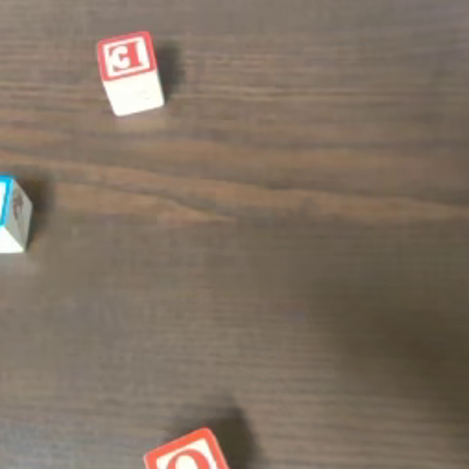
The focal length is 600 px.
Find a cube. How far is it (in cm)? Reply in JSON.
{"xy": [128, 61], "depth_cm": 32.5}
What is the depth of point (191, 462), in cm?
24.3
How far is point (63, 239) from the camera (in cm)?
32.1
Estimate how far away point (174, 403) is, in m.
0.283
